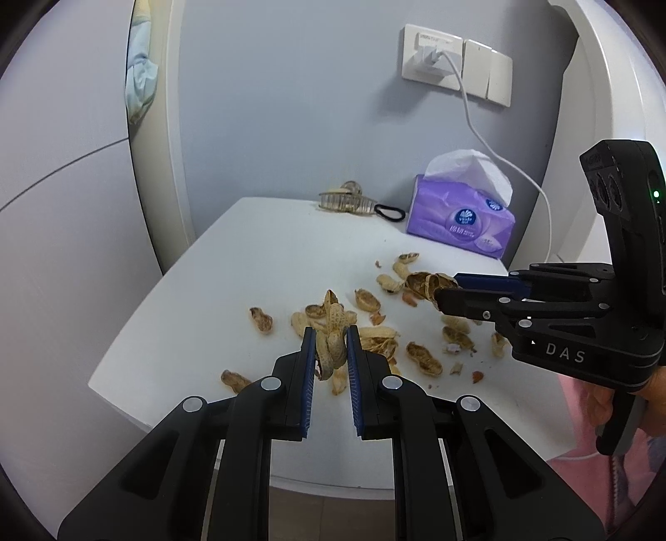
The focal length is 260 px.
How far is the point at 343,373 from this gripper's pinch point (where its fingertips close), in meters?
0.038

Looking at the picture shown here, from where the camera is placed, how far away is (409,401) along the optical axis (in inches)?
2.69

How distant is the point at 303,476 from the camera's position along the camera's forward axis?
10.2cm

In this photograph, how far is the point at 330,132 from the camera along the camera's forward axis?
1.058ft

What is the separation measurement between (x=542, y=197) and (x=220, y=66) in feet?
1.721

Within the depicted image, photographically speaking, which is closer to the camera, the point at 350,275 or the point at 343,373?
the point at 343,373

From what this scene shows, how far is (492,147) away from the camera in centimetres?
29.9

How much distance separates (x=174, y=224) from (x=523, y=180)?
23.58 inches

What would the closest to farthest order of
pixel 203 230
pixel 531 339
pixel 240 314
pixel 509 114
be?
pixel 531 339 → pixel 240 314 → pixel 509 114 → pixel 203 230

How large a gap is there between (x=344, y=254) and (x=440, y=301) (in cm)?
13.1

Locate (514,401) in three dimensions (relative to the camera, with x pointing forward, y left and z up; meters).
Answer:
(0.133, -0.134, -0.096)

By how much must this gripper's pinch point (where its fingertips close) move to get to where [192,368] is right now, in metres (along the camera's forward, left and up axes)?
(0.016, 0.095, -0.032)

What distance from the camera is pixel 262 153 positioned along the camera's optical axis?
34.5cm

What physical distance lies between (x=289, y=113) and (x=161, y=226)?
29.6 centimetres

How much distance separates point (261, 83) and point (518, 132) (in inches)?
15.38

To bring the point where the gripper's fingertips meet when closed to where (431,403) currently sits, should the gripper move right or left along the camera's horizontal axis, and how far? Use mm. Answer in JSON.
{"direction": "right", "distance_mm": 31}

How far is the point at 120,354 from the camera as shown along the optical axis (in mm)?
141

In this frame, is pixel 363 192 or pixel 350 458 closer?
pixel 350 458

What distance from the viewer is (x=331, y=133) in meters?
0.324

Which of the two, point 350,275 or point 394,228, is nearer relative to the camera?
point 350,275

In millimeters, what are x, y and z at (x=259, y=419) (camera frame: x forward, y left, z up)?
(62, 20, -42)

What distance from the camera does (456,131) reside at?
29.7 centimetres

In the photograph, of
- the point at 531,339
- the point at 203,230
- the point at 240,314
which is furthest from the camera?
the point at 203,230

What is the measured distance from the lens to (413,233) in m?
0.305

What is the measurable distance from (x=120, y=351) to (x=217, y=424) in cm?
15.3

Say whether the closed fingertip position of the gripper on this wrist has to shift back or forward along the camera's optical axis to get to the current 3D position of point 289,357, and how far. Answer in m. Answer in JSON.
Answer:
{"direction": "back", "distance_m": 0.031}

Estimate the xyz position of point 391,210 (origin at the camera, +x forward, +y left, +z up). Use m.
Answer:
(0.365, -0.088, 0.089)
